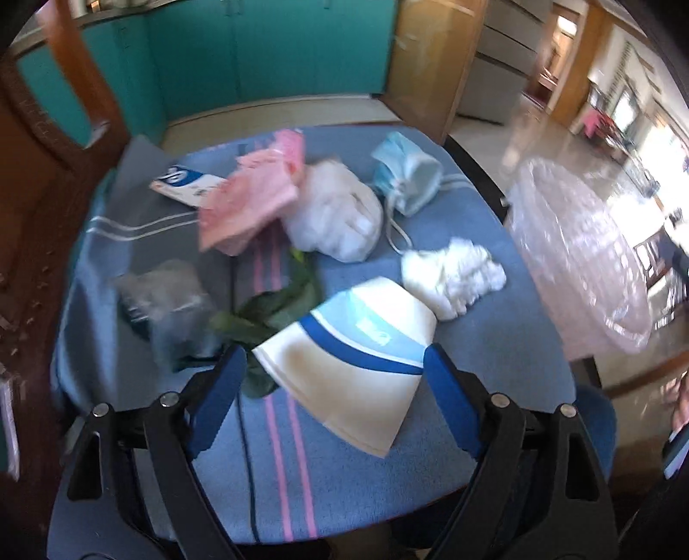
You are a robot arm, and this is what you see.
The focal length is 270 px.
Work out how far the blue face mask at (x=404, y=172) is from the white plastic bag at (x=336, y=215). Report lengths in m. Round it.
0.08m
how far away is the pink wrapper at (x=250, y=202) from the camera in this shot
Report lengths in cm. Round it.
16cm
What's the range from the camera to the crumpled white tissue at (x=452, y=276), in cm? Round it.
16cm
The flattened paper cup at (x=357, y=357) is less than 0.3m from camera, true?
yes
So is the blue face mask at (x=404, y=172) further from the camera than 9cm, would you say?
yes
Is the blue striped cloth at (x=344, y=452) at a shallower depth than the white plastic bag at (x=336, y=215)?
yes
